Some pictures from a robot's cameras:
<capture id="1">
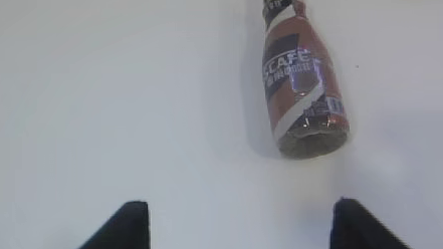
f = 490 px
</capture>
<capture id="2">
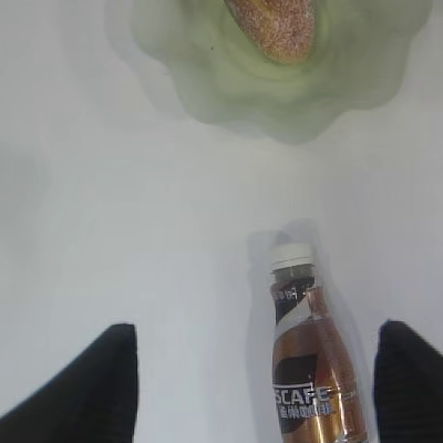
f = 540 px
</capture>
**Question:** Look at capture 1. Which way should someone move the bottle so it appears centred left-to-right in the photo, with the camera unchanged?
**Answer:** left

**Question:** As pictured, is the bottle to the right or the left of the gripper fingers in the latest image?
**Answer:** right

